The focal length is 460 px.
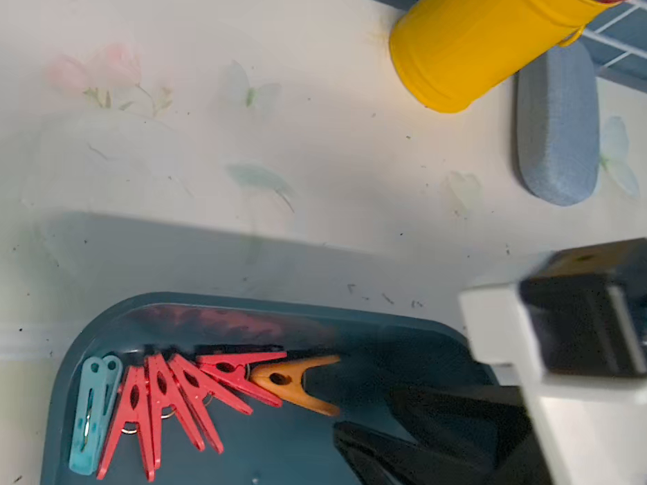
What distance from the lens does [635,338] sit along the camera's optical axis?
0.15m

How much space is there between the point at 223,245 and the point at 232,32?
15.5 centimetres

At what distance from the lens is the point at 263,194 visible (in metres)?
0.32

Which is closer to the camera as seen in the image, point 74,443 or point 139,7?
point 74,443

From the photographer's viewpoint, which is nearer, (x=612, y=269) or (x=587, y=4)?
(x=612, y=269)

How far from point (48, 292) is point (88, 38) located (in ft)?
0.53

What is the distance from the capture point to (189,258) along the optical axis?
10.96 inches

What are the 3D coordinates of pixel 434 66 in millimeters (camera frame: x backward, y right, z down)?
(-403, 77, -125)

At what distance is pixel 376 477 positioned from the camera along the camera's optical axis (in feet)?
0.78

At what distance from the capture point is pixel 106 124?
0.27 m

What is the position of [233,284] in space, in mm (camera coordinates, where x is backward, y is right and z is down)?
(-291, -58, 25)

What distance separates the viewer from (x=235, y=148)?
31.8 centimetres

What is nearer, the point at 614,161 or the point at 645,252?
the point at 645,252

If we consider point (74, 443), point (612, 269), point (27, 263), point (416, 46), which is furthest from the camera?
point (416, 46)

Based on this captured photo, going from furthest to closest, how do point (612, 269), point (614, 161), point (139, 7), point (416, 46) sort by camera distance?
point (614, 161), point (416, 46), point (139, 7), point (612, 269)

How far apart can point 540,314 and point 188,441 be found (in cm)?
17.9

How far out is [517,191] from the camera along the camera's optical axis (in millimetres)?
466

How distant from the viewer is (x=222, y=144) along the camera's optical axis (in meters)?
0.31

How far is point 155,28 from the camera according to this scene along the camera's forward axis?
1.013 feet

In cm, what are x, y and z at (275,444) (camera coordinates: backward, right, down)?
(-27.3, -2.9, 11.1)

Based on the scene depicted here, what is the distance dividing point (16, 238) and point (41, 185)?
1.32 inches

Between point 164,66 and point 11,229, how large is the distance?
0.485 feet

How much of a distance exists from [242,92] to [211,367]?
7.37 inches
